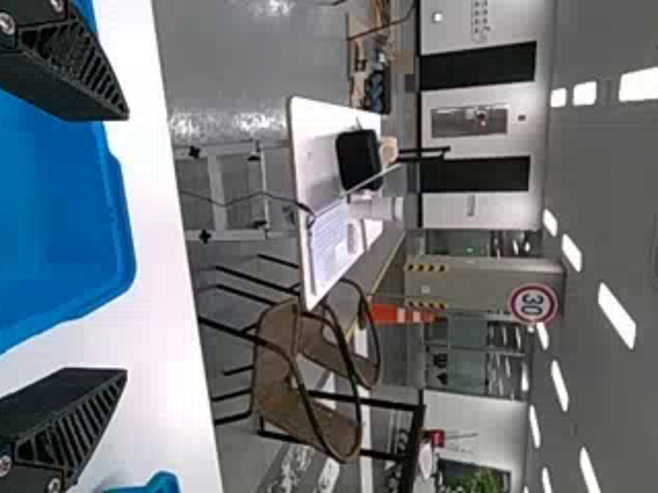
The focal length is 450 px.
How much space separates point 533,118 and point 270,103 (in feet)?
25.034

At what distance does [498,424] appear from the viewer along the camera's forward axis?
30.911 ft

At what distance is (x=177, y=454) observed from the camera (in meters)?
0.594

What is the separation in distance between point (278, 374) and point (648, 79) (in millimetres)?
4622

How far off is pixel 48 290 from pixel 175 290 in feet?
0.770

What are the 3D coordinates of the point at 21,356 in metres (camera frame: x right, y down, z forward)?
(-0.273, 0.098, 0.371)

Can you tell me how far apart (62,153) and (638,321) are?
5.430 m

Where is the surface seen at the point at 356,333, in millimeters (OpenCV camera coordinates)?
(303, 998, 5132)

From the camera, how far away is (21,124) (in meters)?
0.361

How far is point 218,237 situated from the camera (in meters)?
1.404

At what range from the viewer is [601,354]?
5.746 m

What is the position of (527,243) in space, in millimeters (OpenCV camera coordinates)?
(4223, -69, 9914)

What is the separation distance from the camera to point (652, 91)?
4.309 meters

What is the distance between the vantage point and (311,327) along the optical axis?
7.083 ft

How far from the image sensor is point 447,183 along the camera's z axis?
993.6 cm

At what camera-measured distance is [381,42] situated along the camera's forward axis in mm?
5389

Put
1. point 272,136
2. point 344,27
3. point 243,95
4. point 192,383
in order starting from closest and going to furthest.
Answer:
point 192,383 → point 243,95 → point 272,136 → point 344,27

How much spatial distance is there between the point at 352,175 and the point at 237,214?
93.2cm

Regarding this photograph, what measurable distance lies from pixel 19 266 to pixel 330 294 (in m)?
3.914

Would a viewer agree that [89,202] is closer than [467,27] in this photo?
Yes

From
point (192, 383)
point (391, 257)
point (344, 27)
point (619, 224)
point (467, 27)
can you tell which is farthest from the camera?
point (467, 27)

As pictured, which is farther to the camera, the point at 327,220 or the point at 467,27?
the point at 467,27

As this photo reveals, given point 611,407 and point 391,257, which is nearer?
point 611,407
